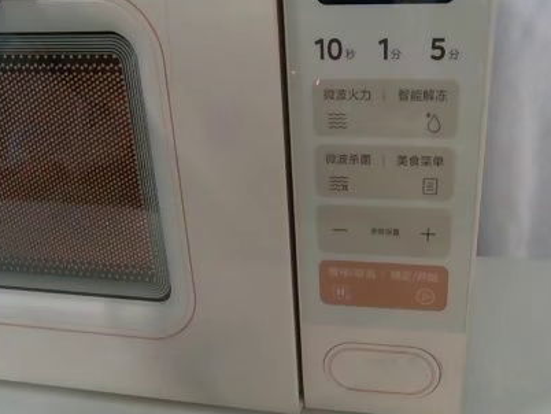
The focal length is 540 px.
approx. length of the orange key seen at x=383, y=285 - 58 mm
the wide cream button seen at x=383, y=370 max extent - 57 mm
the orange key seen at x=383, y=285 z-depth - 247 mm
